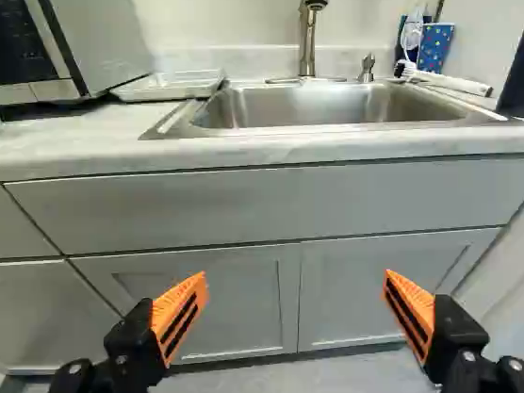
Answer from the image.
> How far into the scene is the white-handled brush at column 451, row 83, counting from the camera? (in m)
I'd say 0.594m.
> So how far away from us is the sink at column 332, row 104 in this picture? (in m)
The camera is 0.714m from the sink at column 332, row 104.
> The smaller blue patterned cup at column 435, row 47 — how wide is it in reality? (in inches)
3.2in wide.
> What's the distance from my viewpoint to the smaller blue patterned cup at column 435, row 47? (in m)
The camera is 0.626m from the smaller blue patterned cup at column 435, row 47.
